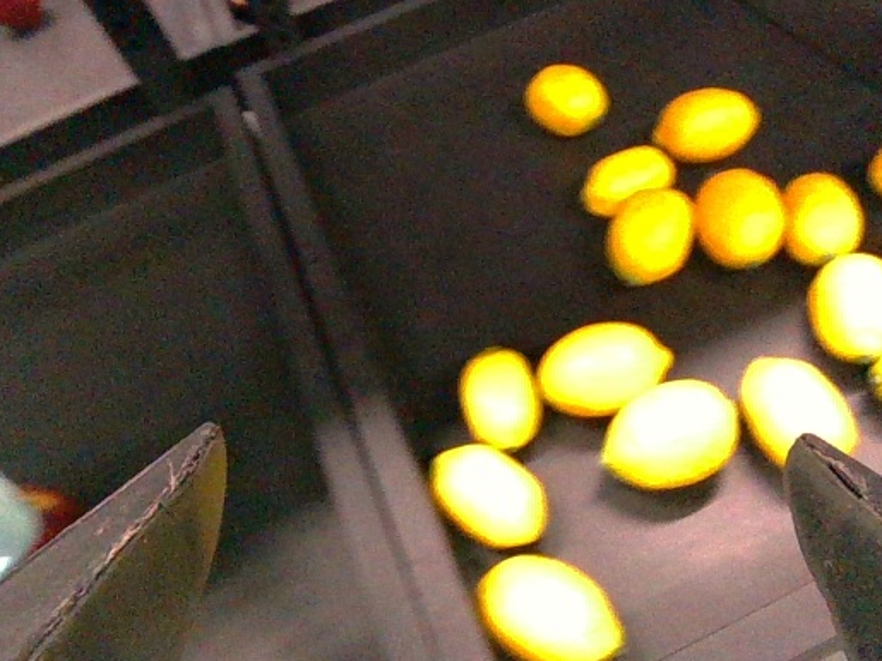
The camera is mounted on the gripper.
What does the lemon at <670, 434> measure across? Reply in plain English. 0.063m, roughly.
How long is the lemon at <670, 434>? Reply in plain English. Around 0.090m, longest side.
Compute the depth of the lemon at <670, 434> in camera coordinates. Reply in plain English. Close to 0.423m.
